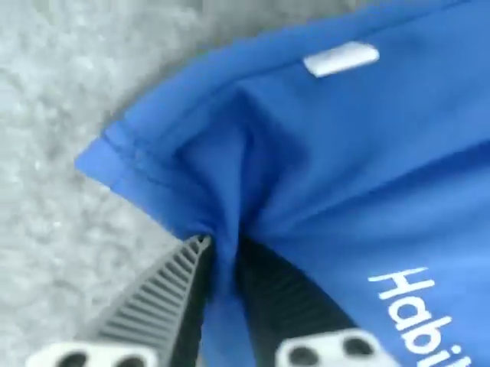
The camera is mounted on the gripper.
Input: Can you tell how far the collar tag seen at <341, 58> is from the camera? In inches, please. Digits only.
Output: 4.5
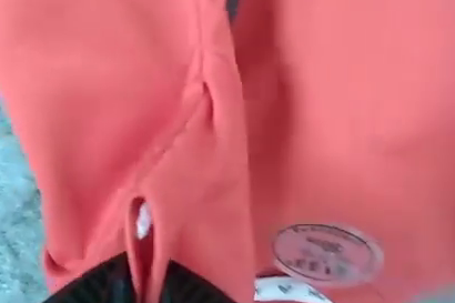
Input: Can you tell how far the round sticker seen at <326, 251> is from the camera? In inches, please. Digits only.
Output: 7.1
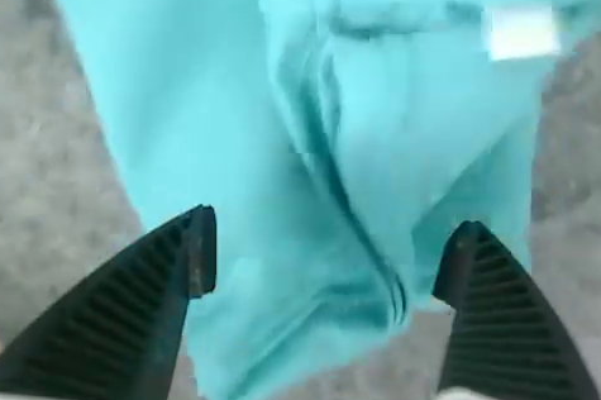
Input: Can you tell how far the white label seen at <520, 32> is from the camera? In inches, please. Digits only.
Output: 6.0
